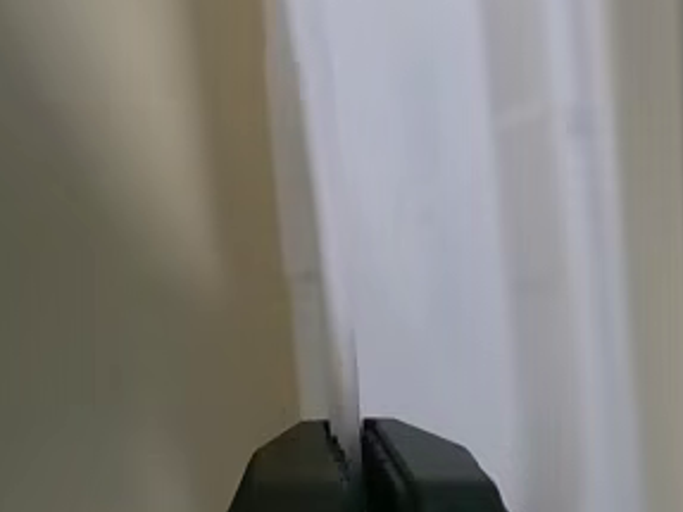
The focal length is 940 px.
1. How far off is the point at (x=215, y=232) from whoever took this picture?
12.8 cm
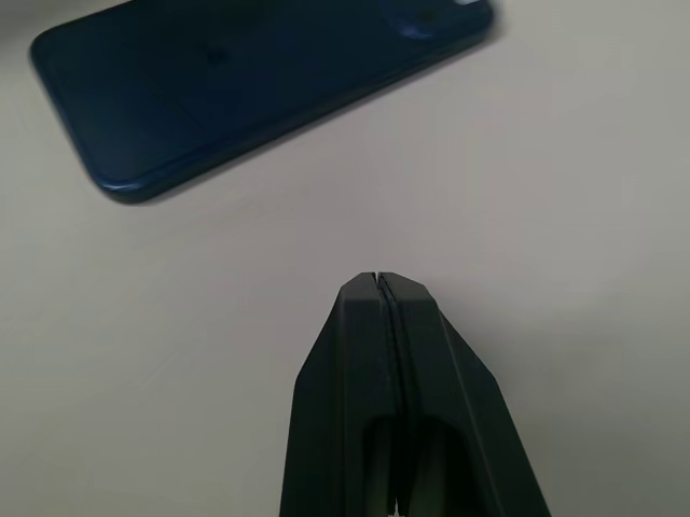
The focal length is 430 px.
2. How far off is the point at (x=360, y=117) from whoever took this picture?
14.5 cm
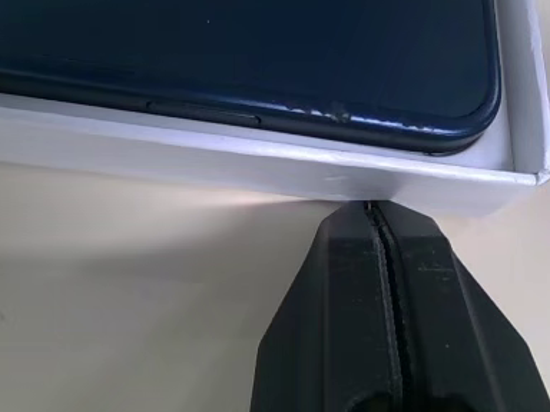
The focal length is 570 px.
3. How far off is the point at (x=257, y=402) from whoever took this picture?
6.3 cm
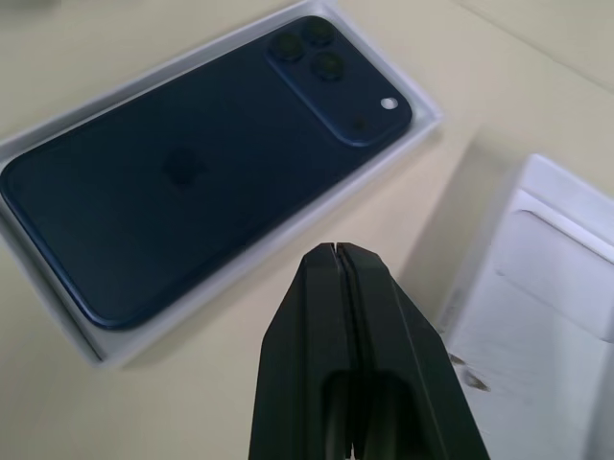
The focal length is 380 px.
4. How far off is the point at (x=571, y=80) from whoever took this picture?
22.4 cm
